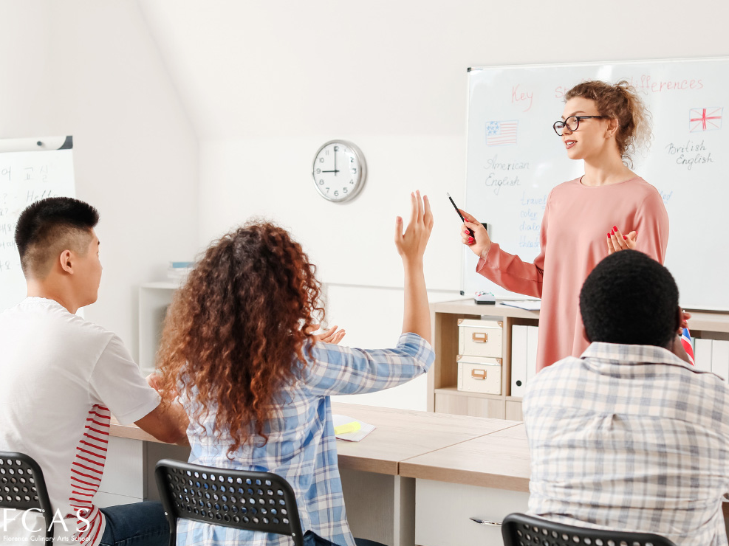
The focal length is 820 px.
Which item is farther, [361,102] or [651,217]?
[361,102]

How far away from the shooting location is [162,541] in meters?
1.93

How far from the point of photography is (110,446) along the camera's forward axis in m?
2.21

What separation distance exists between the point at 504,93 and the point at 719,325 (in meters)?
1.44

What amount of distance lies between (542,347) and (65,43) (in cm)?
317

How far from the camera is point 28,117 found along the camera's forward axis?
13.4 feet

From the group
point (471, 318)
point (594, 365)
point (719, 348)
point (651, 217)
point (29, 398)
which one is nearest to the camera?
point (594, 365)

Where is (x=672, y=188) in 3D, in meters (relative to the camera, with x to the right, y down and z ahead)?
(1.34, -0.37, 3.56)

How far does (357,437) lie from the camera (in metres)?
1.86

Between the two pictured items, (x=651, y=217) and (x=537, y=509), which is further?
(x=651, y=217)

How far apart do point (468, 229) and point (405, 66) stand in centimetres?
217

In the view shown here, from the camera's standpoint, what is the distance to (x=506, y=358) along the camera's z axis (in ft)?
12.2

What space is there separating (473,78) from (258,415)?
2.84 meters

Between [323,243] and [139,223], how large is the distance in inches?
41.6

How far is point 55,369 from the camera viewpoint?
1634 mm

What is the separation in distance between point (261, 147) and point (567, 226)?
303cm

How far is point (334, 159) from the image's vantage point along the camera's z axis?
4.59 m

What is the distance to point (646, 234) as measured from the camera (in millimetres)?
2007

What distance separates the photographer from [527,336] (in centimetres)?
365

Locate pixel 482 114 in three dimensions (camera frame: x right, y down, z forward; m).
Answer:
(0.57, -0.76, 3.94)

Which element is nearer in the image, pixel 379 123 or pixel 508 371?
pixel 508 371

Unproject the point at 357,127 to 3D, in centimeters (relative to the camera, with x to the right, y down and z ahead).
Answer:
(-4, -81, 451)

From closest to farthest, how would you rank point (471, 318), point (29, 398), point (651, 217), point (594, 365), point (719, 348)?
1. point (594, 365)
2. point (29, 398)
3. point (651, 217)
4. point (719, 348)
5. point (471, 318)
